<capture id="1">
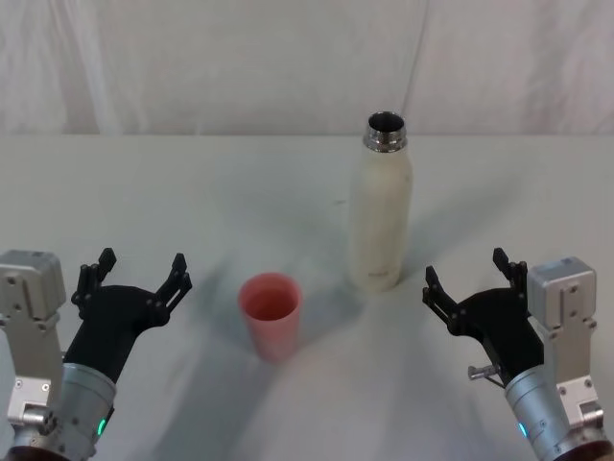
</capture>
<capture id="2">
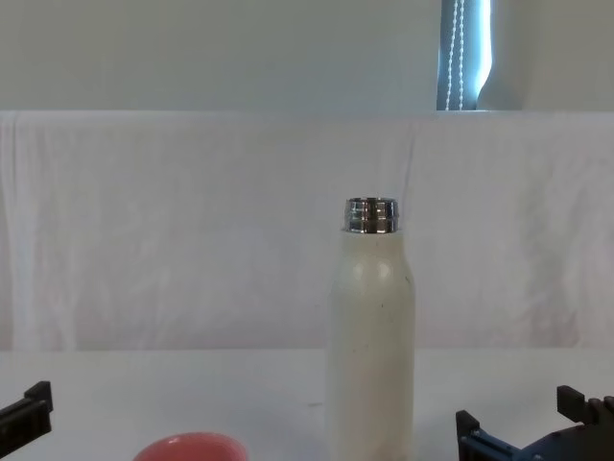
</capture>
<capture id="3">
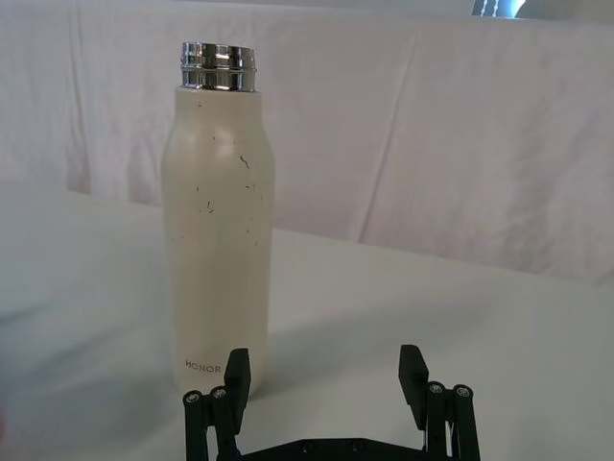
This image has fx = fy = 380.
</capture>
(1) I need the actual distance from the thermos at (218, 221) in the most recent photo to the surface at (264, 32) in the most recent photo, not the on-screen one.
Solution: Around 42.4 cm.
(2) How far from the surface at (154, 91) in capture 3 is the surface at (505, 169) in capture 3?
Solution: 53.2 cm
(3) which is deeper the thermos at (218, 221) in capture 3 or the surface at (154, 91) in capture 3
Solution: The surface at (154, 91) in capture 3, I'd say.
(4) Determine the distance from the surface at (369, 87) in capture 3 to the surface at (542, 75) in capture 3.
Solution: I'd say 21.3 cm.
